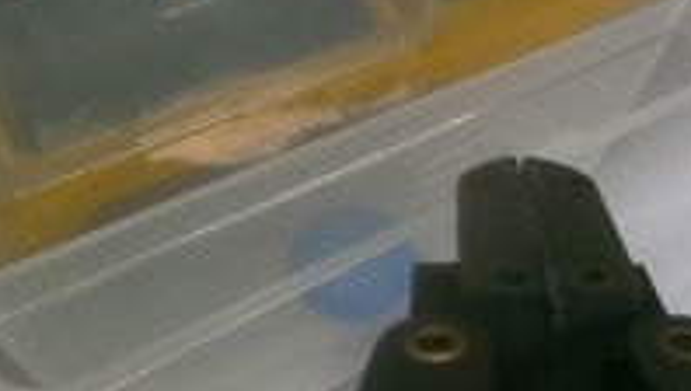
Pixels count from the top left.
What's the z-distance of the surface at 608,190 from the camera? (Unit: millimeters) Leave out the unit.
220
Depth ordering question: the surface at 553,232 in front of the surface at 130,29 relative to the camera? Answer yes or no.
Yes.
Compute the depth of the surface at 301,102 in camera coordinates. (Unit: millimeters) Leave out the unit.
222
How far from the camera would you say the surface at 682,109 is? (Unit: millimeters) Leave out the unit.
237
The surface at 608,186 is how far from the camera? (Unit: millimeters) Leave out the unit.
220
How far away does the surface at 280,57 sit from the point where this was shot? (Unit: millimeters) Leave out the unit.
208
